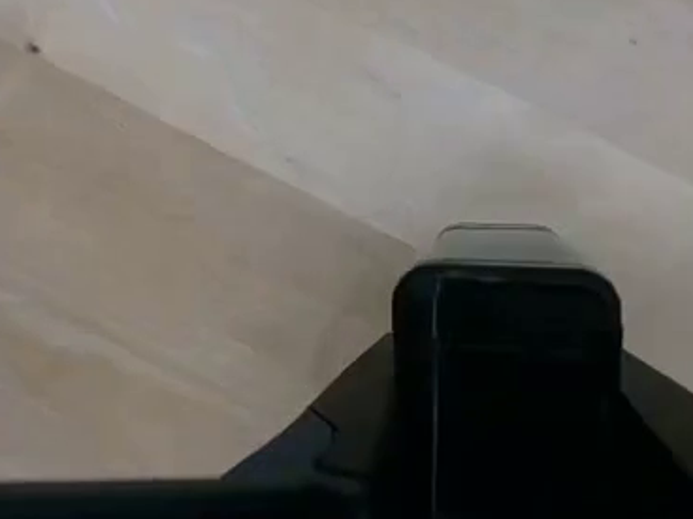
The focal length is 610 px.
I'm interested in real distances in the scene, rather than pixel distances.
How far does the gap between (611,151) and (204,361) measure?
0.13m

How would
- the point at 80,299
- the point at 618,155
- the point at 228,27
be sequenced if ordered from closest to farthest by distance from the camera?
1. the point at 618,155
2. the point at 228,27
3. the point at 80,299

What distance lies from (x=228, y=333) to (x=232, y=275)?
17mm

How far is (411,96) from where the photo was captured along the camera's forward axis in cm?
15.8

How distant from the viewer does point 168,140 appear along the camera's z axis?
17.7 cm

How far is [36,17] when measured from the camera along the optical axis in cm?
18.4

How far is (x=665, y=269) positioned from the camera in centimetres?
14.6

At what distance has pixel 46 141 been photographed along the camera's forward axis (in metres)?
0.19

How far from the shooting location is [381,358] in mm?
93

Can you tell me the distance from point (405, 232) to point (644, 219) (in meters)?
0.06

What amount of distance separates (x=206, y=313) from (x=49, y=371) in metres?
0.05

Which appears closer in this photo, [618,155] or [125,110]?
[618,155]

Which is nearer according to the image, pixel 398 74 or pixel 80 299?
pixel 398 74

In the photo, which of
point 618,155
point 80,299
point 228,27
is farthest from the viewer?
point 80,299

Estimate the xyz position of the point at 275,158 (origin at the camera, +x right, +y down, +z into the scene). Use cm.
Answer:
(-1.8, -2.7, 17.0)

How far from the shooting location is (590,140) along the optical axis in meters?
0.15

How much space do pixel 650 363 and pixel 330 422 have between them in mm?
112

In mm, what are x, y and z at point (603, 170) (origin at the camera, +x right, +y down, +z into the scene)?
(65, -23, 147)

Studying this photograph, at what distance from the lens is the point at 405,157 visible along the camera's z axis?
0.526 feet

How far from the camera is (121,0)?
17.6 centimetres

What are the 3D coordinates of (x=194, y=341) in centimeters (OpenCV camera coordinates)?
(-4.2, 2.3, 18.3)

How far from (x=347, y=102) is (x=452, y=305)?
3.86 inches
